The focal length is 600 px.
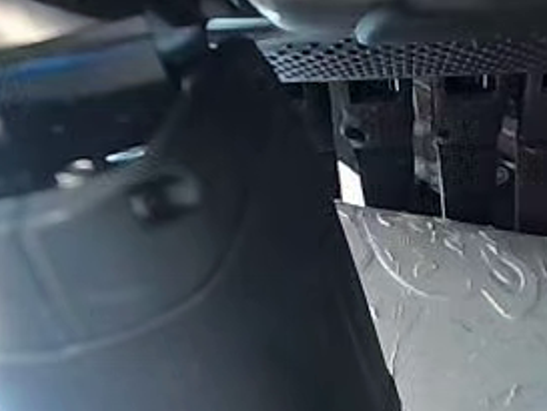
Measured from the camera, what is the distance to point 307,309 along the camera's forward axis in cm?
6.2

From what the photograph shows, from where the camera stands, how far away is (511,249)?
101 mm

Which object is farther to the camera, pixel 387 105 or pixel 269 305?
pixel 387 105

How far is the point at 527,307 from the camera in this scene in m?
0.093

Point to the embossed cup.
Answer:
(495, 375)

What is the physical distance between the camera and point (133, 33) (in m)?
0.052

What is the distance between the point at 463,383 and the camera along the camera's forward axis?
0.090 meters

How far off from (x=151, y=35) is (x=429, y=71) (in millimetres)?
30

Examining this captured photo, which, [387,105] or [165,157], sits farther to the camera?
[387,105]

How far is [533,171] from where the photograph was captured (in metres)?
0.103

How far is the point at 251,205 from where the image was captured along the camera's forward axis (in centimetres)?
5.7

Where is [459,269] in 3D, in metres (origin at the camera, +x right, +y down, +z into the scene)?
(0.032, 0.011, 0.101)

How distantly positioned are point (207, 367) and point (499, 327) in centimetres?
5.5

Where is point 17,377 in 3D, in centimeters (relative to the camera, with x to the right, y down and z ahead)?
(-2.1, 1.4, 5.8)

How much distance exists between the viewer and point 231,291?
56 mm

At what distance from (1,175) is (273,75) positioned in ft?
0.084
